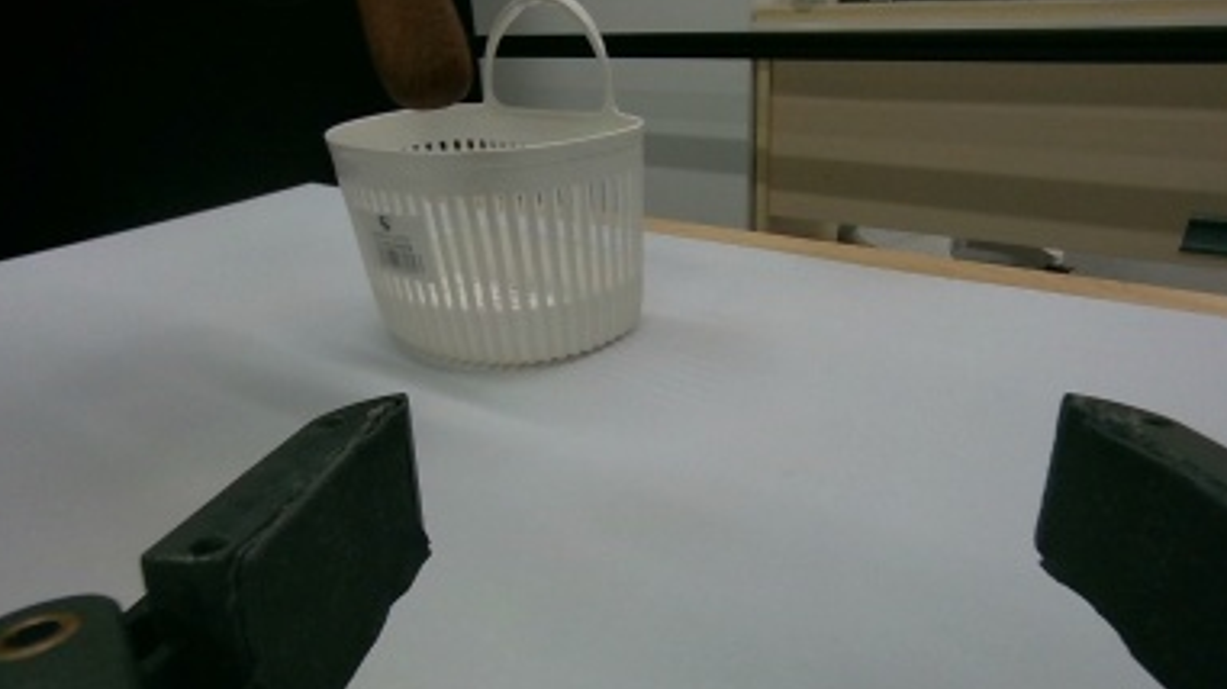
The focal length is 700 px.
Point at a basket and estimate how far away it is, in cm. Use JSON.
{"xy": [494, 188], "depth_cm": 28.7}
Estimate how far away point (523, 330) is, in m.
0.32
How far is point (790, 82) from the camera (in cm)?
142.0
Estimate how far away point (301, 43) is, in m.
0.91
